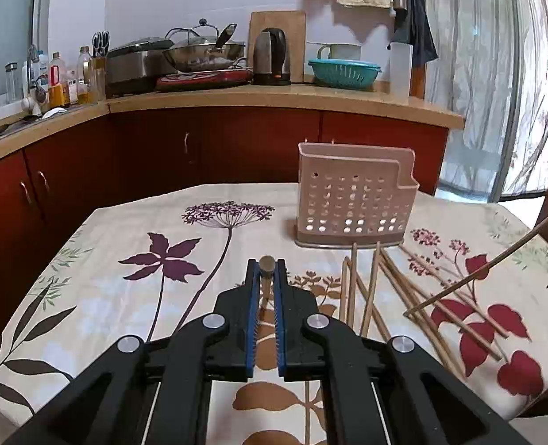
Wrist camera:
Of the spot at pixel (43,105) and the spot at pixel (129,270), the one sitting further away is the spot at pixel (43,105).
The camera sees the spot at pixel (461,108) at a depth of 1171 millimeters.
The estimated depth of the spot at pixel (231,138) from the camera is 762 millimeters.
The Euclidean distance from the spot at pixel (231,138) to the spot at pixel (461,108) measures 1309 millimeters.
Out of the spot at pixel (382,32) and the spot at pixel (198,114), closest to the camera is the spot at pixel (198,114).
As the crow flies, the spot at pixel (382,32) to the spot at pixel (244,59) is 641 millimeters.
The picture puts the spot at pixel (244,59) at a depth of 986 millimeters.
